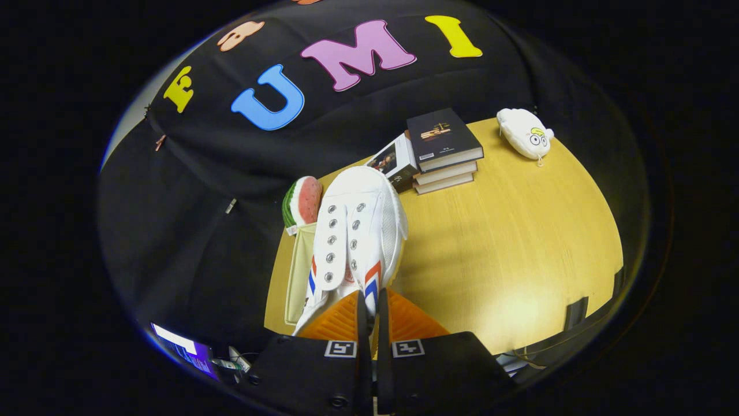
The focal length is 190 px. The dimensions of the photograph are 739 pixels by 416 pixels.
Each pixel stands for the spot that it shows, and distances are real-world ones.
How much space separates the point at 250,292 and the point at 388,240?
1176 millimetres

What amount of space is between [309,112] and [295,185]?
37.7 centimetres

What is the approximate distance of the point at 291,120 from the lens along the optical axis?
69.7cm

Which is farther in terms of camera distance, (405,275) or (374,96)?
(374,96)

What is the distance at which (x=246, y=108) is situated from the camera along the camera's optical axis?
1.928ft

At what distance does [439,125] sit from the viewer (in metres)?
0.493

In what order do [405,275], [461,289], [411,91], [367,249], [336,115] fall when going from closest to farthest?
1. [367,249]
2. [461,289]
3. [405,275]
4. [411,91]
5. [336,115]

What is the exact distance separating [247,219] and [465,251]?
1275 millimetres

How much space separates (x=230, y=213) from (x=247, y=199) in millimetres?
164

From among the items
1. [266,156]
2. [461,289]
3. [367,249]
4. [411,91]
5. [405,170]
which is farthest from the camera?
[266,156]

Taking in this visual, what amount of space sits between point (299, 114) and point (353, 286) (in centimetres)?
84.8

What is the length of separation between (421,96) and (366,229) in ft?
2.563

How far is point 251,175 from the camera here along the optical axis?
927 millimetres

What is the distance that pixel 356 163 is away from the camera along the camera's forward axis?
0.859 metres

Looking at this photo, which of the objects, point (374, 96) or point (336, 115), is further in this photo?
point (336, 115)

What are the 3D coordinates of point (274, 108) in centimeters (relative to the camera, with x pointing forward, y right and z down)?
(62.8, -44.7, -54.3)

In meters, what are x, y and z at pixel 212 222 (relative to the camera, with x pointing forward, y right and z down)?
(0.843, -0.997, 0.048)

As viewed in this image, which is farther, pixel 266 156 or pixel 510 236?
pixel 266 156

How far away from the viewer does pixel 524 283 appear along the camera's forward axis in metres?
0.262

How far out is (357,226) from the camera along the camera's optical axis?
146 mm

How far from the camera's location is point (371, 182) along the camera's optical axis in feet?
0.519

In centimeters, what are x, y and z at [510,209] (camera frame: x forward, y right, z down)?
(36.7, 32.2, -1.6)

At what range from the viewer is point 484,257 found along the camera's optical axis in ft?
1.132
